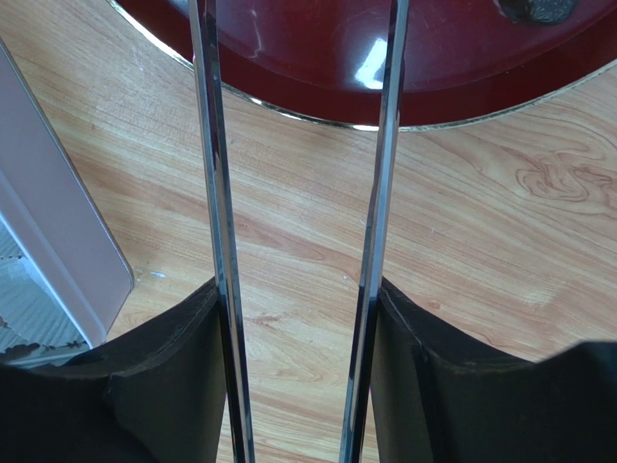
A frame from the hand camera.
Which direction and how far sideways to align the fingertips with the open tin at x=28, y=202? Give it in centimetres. Left: 11.9 cm
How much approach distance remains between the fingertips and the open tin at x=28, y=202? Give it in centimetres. 4.3 cm
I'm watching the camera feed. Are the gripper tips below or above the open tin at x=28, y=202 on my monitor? Below
